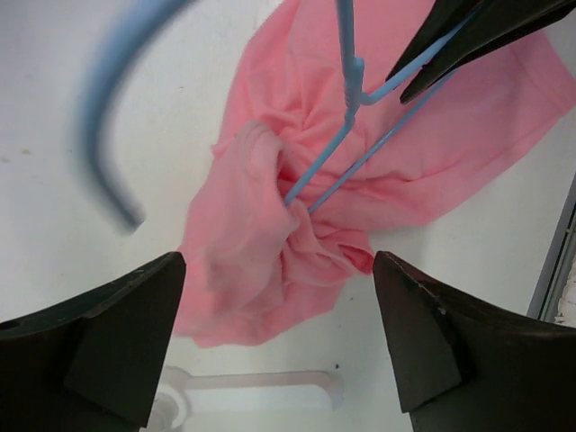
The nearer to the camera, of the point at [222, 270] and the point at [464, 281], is the point at [222, 270].
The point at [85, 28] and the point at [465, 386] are 367 millimeters apart.
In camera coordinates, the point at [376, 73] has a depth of 258 millimeters.
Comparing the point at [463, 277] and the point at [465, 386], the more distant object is the point at [463, 277].
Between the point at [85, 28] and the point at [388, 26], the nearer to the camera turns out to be the point at [388, 26].
